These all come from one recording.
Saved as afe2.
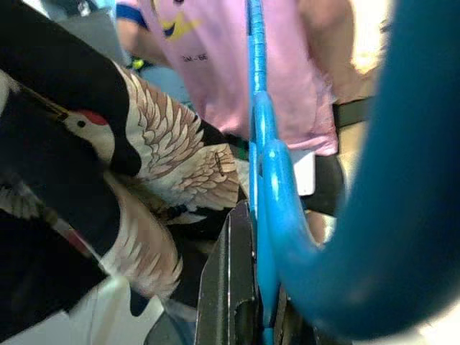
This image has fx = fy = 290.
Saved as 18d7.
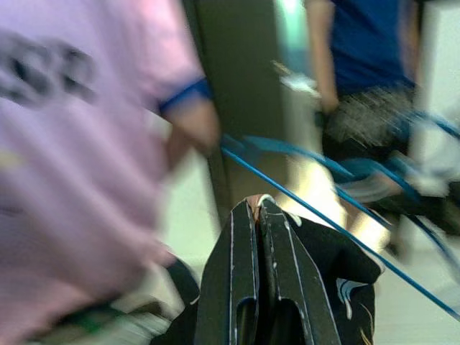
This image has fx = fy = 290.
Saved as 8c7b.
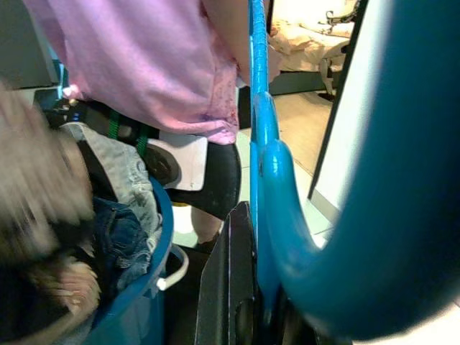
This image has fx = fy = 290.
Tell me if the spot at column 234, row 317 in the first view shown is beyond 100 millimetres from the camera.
Nope
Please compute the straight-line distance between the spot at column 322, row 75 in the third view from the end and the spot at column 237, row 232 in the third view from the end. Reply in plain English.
Close to 479 millimetres.
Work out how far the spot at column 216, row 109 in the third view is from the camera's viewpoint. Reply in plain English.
Somewhere near 442 millimetres.
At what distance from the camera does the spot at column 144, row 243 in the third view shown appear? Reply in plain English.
About 318 millimetres from the camera.
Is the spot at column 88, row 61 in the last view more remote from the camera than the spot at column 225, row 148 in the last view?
Nope
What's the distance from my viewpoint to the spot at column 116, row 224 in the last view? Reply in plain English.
About 306 millimetres.
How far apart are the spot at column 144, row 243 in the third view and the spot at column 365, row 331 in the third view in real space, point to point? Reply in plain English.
About 301 millimetres, straight-line.
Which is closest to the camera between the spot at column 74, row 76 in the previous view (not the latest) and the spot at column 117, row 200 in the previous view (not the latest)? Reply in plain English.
Going with the spot at column 74, row 76 in the previous view (not the latest).
